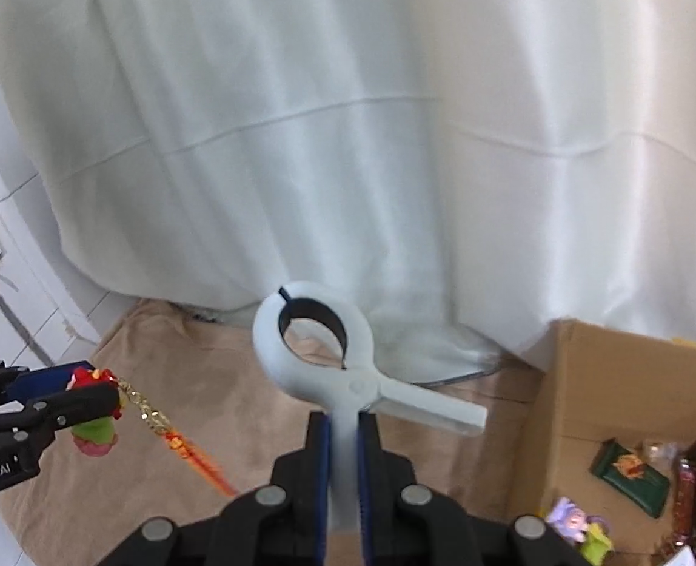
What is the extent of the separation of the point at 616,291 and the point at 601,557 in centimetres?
24.3

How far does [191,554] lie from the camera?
55 millimetres

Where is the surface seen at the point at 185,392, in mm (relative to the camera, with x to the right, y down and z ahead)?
(-214, 139, 438)

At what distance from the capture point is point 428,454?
1.090ft

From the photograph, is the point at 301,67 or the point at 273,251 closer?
the point at 301,67

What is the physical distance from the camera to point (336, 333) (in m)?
0.14

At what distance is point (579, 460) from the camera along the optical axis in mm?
282

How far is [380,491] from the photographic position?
0.08 meters

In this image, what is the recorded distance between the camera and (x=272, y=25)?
230 mm

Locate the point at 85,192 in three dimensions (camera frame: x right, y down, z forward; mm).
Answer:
(-295, -113, 336)

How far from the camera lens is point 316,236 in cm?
36.2

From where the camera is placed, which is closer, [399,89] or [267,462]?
[399,89]

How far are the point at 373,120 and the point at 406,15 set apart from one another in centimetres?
9.3

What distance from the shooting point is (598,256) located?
24.6 cm

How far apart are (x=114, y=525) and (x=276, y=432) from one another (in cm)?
23.4

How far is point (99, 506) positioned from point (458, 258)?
1.589ft

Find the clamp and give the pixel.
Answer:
[335,364]
